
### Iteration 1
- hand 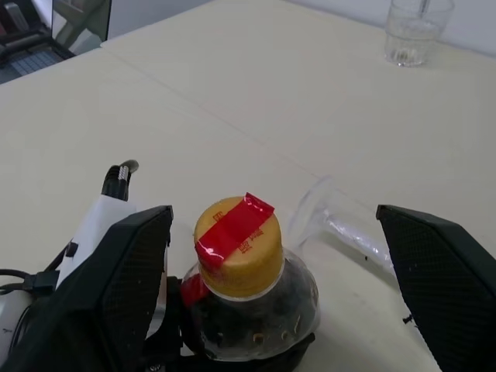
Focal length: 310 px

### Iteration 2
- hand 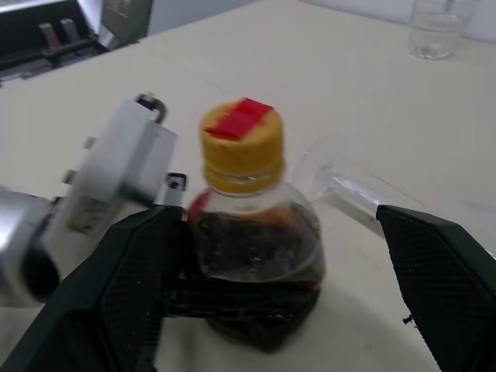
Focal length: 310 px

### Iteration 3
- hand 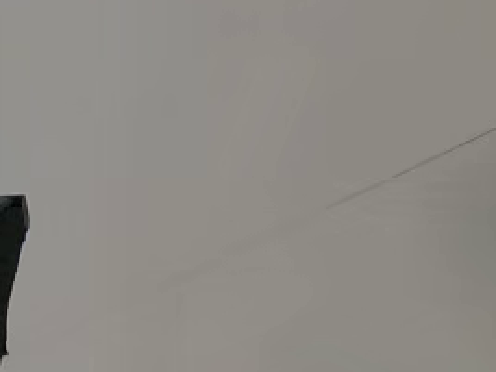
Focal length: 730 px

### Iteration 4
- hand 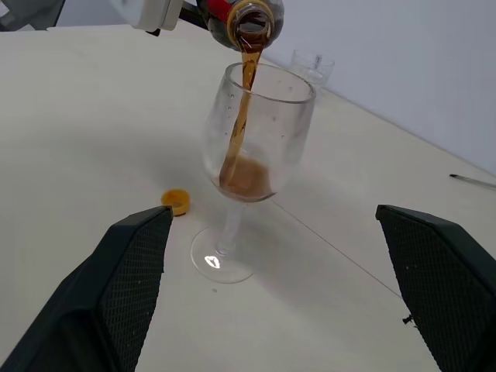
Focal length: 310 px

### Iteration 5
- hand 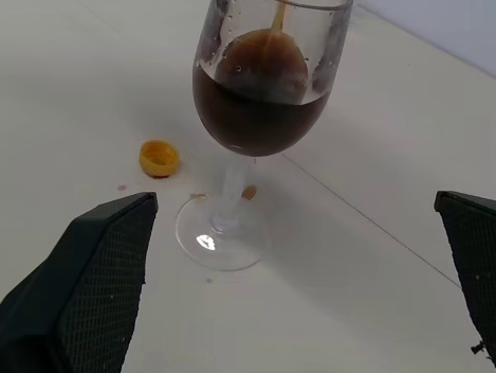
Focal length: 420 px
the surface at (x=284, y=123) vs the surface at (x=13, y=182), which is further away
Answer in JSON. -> {"estimate": "surface at (x=13, y=182)"}
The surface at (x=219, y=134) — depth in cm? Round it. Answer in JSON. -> {"estimate_cm": 20}
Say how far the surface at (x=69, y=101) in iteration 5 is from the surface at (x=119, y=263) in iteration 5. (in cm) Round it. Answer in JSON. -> {"estimate_cm": 31}
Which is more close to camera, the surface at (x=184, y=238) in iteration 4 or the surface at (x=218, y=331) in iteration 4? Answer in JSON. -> {"estimate": "surface at (x=218, y=331) in iteration 4"}
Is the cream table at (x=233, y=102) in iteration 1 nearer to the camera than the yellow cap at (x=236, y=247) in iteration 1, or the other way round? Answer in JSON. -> {"estimate": "yellow cap"}
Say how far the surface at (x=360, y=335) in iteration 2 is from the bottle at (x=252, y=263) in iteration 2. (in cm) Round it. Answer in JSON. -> {"estimate_cm": 12}
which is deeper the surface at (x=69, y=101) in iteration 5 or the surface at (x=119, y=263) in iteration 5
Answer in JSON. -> {"estimate": "surface at (x=69, y=101) in iteration 5"}
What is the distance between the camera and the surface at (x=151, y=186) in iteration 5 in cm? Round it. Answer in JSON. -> {"estimate_cm": 31}
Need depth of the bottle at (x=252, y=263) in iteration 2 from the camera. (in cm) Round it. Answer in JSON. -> {"estimate_cm": 12}
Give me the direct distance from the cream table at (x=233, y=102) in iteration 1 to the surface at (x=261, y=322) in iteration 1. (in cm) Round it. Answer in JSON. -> {"estimate_cm": 35}
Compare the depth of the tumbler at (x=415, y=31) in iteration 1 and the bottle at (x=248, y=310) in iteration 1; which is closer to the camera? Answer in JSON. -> {"estimate": "bottle"}
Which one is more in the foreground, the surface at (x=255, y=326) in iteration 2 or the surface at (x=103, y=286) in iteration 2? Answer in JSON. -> {"estimate": "surface at (x=103, y=286) in iteration 2"}
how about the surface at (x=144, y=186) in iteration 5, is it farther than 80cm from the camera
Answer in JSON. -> {"estimate": false}
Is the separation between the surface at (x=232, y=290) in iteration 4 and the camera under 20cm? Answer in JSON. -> {"estimate": false}
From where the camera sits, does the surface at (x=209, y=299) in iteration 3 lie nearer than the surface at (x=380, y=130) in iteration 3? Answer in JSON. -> {"estimate": false}
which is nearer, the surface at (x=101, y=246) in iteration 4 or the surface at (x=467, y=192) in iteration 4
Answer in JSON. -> {"estimate": "surface at (x=101, y=246) in iteration 4"}
